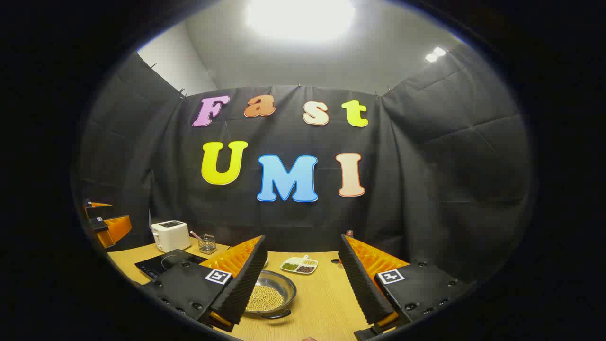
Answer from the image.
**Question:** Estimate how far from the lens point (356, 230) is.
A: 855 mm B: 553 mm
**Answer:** A

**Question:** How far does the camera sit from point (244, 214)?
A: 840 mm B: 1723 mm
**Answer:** A

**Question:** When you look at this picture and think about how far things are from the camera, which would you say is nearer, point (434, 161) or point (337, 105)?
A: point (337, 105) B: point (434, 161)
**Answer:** B

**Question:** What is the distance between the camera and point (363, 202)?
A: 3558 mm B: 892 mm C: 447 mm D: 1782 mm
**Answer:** B

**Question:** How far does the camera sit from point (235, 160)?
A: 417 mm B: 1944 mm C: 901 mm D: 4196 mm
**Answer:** C

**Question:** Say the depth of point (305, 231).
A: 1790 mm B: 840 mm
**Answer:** B

